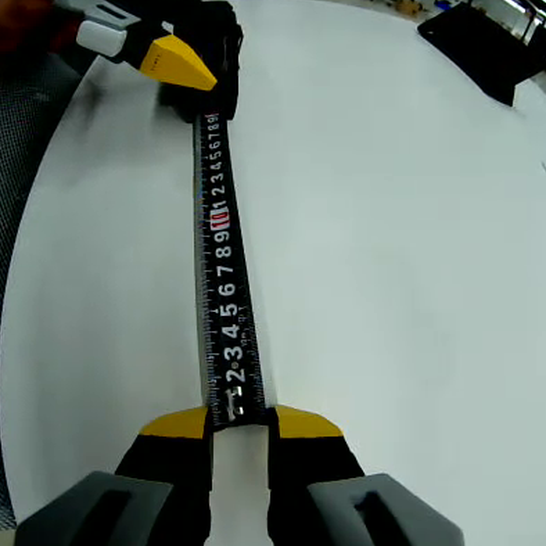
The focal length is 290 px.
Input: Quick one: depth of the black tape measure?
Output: 10.7 cm, roughly.
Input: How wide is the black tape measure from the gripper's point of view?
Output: About 2.3 cm across.
